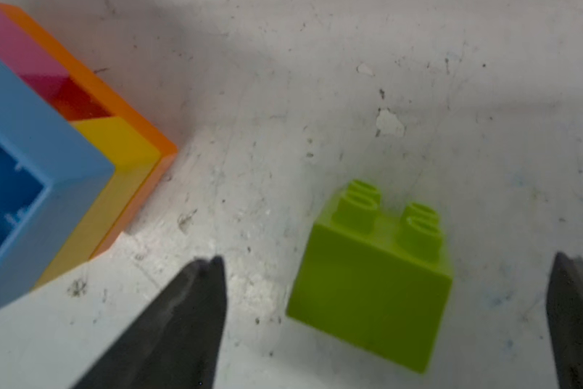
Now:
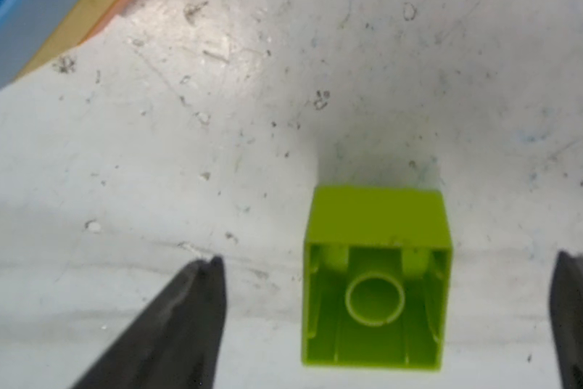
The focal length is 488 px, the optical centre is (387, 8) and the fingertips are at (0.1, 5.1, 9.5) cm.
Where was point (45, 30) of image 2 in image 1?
[59, 239]
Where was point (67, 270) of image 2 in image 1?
out of view
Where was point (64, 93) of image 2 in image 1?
[74, 317]
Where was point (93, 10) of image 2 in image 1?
[100, 223]
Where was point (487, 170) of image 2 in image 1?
[463, 342]
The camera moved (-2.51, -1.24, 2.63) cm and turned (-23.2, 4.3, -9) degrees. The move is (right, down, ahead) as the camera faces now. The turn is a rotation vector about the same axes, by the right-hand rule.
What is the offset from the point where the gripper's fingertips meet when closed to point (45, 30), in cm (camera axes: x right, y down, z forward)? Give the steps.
In image 1: (59, 239)
Lens distortion: small, but non-square pixels can throw off triangulation
Depth ~ 8.0 cm
Right of the camera = (x - centre x) * depth / focal length = (45 - 387) * 8.0 / 488 = -5.6 cm
Down from the camera = (y - centre y) * depth / focal length = (30 - 8) * 8.0 / 488 = 0.4 cm
Offset = (right, down, depth) - fingertips = (-5.6, 0.4, 8.0) - (0.1, 5.1, 9.5) = (-5.7, -4.7, -1.5) cm
Between the fingers? no
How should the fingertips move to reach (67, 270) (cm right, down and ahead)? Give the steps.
In image 1: out of view, so can't triangulate
Depth ~ 13.0 cm
Right of the camera ~ -8.5 cm
Down from the camera ~ 6.5 cm
Offset = (right, down, depth) - fingertips = (-8.5, 6.5, 13.0) - (0.1, 5.1, 9.5) = (-8.6, 1.4, 3.5) cm
Between the fingers? no
